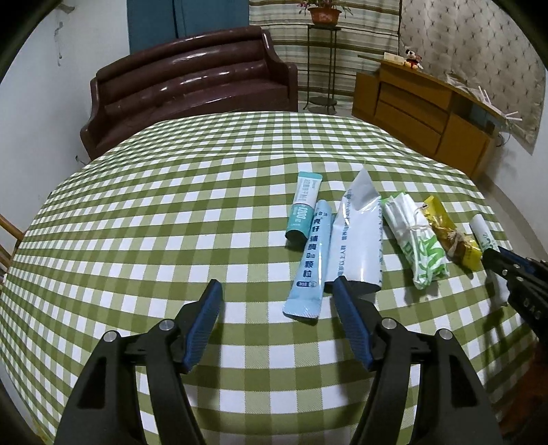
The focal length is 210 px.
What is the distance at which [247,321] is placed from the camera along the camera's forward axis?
123 millimetres

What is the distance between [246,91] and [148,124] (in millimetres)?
808

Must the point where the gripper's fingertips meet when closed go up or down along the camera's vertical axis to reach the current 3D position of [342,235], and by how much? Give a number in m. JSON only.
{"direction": "up", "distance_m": 0.031}

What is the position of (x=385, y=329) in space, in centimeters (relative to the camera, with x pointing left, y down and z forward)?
(-4.3, 4.0, 6.9)

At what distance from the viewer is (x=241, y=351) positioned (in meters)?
0.110

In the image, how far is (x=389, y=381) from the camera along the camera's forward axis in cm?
4.5

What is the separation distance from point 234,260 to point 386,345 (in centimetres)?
11.7

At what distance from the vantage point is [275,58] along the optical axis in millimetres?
1532

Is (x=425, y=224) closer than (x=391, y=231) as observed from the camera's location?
Yes

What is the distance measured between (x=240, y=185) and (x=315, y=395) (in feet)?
0.634

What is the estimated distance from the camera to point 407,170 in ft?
0.701

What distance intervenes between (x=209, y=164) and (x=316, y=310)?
0.207m

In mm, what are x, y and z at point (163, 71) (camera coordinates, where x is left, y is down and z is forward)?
(1055, -1475, 1319)

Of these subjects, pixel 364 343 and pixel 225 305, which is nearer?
pixel 364 343

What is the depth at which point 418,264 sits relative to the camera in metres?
0.118

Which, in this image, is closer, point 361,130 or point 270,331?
point 270,331

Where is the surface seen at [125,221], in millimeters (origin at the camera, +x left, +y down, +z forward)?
(164, -9, 185)

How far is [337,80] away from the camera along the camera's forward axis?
170.8 cm

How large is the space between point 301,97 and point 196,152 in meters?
2.082

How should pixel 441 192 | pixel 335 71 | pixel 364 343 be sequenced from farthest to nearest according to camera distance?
pixel 335 71
pixel 441 192
pixel 364 343

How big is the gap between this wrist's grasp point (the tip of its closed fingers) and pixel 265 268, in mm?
20

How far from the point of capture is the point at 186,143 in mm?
309

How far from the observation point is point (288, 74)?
56.02 inches

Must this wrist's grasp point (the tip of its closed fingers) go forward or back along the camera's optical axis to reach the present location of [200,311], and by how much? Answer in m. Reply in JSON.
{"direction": "back", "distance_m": 0.045}

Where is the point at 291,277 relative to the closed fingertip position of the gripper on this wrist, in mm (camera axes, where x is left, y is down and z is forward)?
(-10, -2, 12)

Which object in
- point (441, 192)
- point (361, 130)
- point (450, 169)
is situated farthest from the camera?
point (361, 130)
